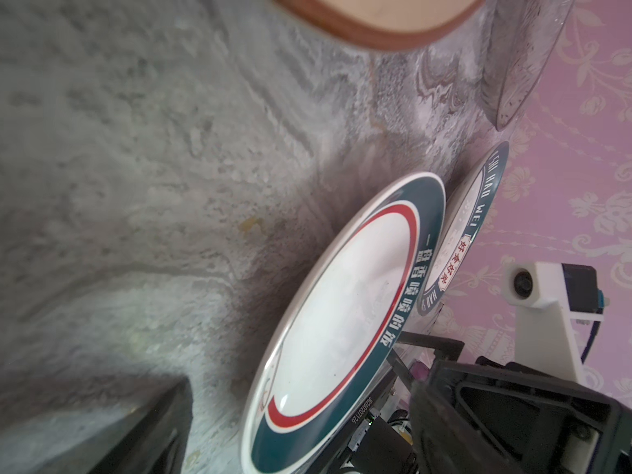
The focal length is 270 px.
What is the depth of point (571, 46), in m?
0.38
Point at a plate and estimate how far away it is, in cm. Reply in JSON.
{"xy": [476, 202], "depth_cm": 32.5}
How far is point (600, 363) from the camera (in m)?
0.42
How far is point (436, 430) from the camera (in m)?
0.08
